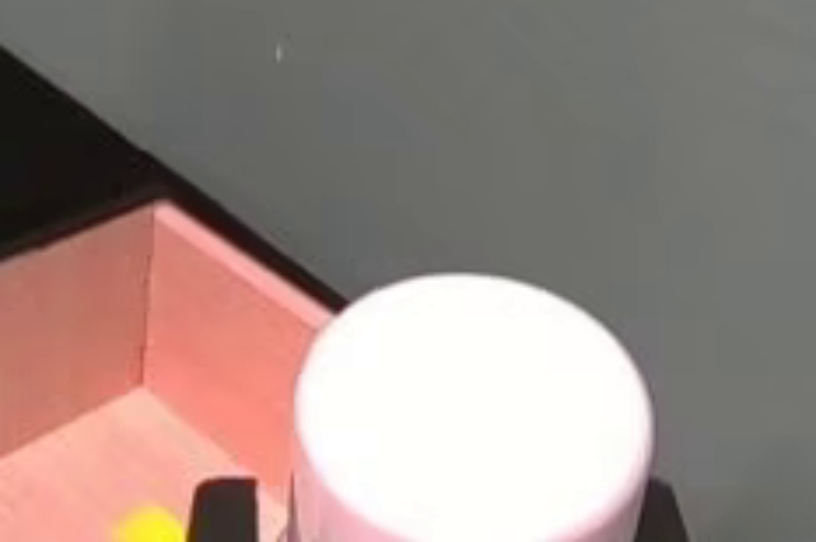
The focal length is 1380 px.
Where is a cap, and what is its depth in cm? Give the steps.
Location: (467, 410)
Edge pixels: (296, 479), (642, 492)
Span in pixels = sqrt((642 - 296)^2 + (492 - 479)^2) = 346 px
Actual span: about 3.1 cm
Distance from the camera = focal length * actual span / span in pixels = 1380 * 3.1 / 346 = 12.4 cm
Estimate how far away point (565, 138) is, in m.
0.444
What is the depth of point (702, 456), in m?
0.438
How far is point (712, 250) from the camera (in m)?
0.415
